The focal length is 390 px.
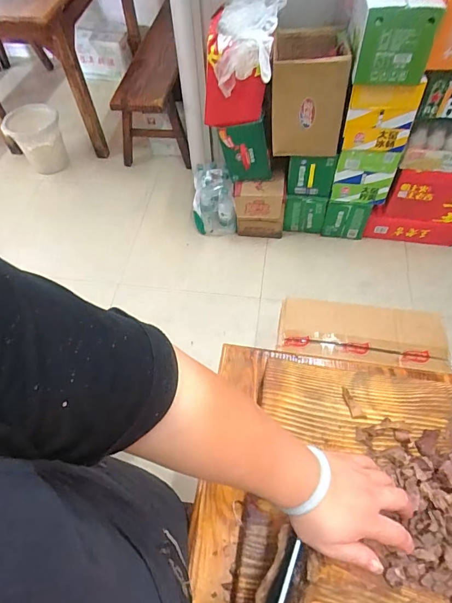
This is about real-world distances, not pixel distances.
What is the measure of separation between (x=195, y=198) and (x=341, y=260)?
0.693 m

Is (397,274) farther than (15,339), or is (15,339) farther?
(397,274)

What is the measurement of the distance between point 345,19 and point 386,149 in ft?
1.380

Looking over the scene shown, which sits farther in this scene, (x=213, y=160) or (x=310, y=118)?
(x=213, y=160)

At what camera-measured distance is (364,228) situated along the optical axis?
1.684 meters

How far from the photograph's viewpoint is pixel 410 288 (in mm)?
1611

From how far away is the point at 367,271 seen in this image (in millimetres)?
1696

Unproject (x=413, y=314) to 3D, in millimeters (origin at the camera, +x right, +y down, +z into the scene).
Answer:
(461, 32, 965)

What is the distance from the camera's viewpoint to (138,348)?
27.0cm

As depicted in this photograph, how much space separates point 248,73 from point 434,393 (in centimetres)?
106.6

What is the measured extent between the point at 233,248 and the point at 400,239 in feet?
2.372

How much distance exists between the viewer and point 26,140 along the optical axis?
81.78 inches

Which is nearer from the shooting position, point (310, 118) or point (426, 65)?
point (426, 65)

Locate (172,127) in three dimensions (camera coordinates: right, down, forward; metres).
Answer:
(-0.263, -0.852, 1.920)

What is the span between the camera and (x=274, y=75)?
3.944 feet

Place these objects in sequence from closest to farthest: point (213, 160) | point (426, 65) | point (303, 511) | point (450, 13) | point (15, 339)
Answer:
1. point (15, 339)
2. point (303, 511)
3. point (450, 13)
4. point (426, 65)
5. point (213, 160)

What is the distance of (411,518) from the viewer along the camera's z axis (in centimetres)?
47.3

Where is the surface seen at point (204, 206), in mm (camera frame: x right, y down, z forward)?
(-92, -416, 1711)

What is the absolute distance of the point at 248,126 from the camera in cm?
141.0

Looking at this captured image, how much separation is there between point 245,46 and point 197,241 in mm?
838

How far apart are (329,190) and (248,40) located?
2.013 feet

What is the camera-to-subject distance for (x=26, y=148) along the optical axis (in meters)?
2.142

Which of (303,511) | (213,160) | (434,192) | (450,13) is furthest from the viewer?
(213,160)
